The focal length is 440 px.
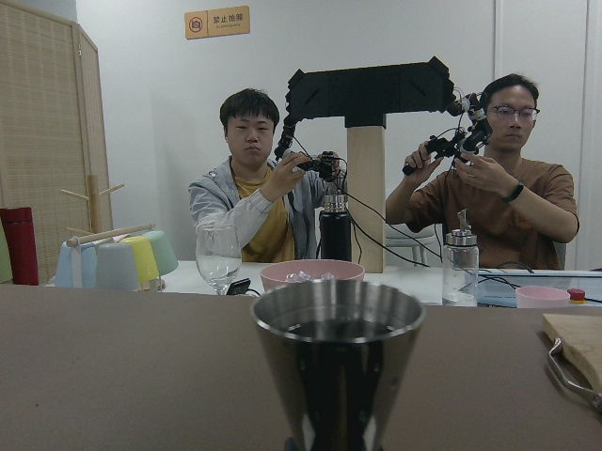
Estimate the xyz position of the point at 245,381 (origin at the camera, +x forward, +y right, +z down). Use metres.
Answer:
(0.377, -0.049, 0.132)

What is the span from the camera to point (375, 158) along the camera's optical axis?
1152 millimetres

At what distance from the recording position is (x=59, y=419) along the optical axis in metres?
0.33

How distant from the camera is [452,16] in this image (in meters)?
2.23

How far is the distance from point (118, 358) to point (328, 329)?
12.88 inches

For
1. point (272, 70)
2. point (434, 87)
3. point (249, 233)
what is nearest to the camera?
point (434, 87)

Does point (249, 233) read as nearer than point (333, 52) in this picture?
Yes

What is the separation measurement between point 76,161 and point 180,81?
0.96m

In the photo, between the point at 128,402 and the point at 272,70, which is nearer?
the point at 128,402

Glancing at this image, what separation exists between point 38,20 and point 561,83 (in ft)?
7.70

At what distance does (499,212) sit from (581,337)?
112.9 centimetres

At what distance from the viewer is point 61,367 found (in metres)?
0.41

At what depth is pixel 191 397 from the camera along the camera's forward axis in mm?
352

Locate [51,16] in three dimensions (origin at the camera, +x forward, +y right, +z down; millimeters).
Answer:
(1733, -998, -845)

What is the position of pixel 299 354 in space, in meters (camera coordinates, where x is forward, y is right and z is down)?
(0.135, -0.001, 0.039)

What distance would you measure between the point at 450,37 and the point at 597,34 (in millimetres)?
681

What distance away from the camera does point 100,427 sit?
0.31m

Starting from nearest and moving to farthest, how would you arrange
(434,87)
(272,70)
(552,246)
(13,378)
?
(13,378)
(434,87)
(552,246)
(272,70)

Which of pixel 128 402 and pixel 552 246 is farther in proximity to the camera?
pixel 552 246

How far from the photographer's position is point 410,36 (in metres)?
2.29

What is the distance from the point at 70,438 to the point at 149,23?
9.074 feet

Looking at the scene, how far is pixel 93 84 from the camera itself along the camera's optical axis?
203.9 cm

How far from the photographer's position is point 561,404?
12.79 inches
